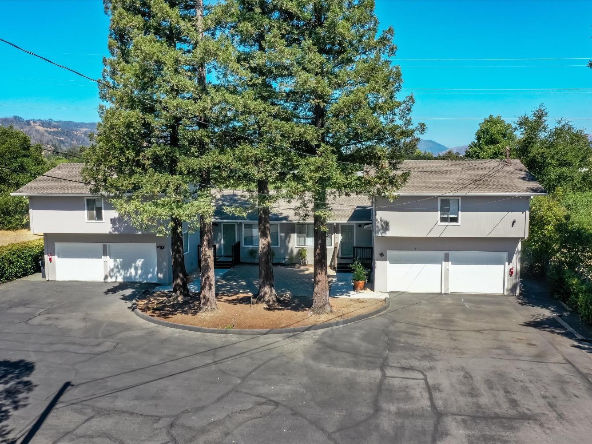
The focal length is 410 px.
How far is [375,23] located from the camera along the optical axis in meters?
14.2

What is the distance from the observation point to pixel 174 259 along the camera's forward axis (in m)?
18.5

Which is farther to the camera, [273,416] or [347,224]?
[347,224]

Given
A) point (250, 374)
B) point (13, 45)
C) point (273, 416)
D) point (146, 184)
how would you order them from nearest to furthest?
1. point (13, 45)
2. point (273, 416)
3. point (250, 374)
4. point (146, 184)

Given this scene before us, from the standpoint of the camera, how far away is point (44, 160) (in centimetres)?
4567

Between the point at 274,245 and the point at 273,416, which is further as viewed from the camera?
the point at 274,245

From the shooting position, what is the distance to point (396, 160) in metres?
15.0

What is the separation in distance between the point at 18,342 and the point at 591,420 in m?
16.4

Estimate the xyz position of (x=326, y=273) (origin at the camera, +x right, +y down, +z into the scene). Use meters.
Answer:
(1.20, 2.03, 16.22)

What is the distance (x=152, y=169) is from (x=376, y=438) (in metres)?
11.2

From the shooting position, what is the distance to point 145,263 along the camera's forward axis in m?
21.7

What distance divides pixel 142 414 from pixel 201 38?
11.7m

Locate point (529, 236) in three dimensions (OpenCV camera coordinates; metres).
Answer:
(12.10, 0.77, 21.37)

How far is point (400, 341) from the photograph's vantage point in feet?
44.5

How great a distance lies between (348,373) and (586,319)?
385 inches

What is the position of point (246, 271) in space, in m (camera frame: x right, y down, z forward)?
(-2.93, 2.92, 24.59)

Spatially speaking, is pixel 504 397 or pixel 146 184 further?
pixel 146 184

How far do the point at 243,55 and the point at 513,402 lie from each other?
13.4 m

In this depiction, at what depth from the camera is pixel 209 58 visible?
1393 centimetres

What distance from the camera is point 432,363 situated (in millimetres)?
11802

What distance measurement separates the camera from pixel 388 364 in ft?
38.7

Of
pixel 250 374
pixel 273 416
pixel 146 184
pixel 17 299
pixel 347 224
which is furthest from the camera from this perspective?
pixel 347 224

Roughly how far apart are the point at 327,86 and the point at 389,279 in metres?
10.1
